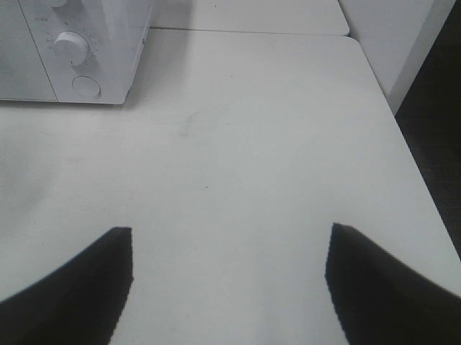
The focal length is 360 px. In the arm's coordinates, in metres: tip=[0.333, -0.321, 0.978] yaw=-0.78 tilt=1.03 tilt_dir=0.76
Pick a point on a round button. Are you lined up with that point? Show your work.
Round button: pixel (85, 86)
Where the gripper would land, going straight down: below the picture
Error right in the picture ≈ -0.175 m
Error up in the picture ≈ 0.330 m
Picture right, in the arm's axes = (cos(yaw), sin(yaw)) = (cos(-0.78), sin(-0.78)) = (0.711, -0.703)
Picture up, in the arm's axes = (-sin(yaw), cos(yaw)) = (0.703, 0.711)
Move = error right * picture right + error up * picture up = -0.175 * (0.711, -0.703) + 0.330 * (0.703, 0.711) = (0.108, 0.358) m
New position = tip + move = (0.333, -0.321) + (0.108, 0.358) = (0.441, 0.037) m
Distance to move = sqrt(0.108^2 + 0.358^2) = 0.374 m
Lined up (within 0.02 m)? 0.374 >= 0.02, so no
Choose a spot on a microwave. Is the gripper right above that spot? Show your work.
Microwave: pixel (69, 50)
Where the gripper would land, going straight down: below the picture
Error right in the picture ≈ -0.176 m
Error up in the picture ≈ 0.320 m
Picture right, in the arm's axes = (cos(yaw), sin(yaw)) = (cos(-0.78), sin(-0.78)) = (0.711, -0.703)
Picture up, in the arm's axes = (-sin(yaw), cos(yaw)) = (0.703, 0.711)
Move = error right * picture right + error up * picture up = -0.176 * (0.711, -0.703) + 0.320 * (0.703, 0.711) = (0.100, 0.351) m
New position = tip + move = (0.333, -0.321) + (0.100, 0.351) = (0.433, 0.030) m
Distance to move = sqrt(0.100^2 + 0.351^2) = 0.365 m
Lined up (within 0.02 m)? 0.365 >= 0.02, so no
